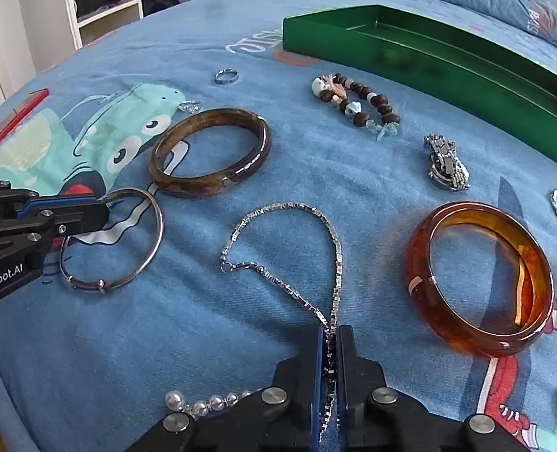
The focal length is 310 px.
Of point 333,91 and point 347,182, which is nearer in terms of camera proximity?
point 347,182

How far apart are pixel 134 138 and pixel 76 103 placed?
15.7cm

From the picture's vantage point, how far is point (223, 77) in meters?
0.254

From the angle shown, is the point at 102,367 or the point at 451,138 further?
the point at 451,138

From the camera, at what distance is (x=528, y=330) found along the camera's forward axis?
0.307ft

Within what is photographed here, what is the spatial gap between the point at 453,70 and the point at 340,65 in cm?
10.3

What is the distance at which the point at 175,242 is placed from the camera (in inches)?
5.83

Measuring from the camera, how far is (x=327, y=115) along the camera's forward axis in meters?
0.201

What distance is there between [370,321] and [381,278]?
20mm

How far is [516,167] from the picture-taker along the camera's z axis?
16.3 cm

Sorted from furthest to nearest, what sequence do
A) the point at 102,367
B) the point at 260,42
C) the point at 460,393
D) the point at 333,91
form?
the point at 260,42 → the point at 333,91 → the point at 102,367 → the point at 460,393

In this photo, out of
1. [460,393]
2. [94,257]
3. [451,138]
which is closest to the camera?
[460,393]

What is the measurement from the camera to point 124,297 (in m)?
0.132

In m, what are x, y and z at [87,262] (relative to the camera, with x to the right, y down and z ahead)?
(-0.105, 0.017, 0.148)

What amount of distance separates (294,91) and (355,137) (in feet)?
0.246

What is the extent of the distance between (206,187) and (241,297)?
0.065m

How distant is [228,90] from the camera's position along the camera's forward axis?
23.7 centimetres

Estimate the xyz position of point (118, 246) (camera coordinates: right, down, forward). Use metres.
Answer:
(-0.086, 0.009, 0.152)

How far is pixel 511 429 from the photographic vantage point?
0.075m

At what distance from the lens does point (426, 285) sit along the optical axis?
0.110m

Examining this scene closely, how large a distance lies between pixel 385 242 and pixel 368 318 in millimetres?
38

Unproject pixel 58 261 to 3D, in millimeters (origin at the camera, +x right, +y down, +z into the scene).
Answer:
(-130, 17, 150)

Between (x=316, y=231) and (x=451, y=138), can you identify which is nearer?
(x=316, y=231)
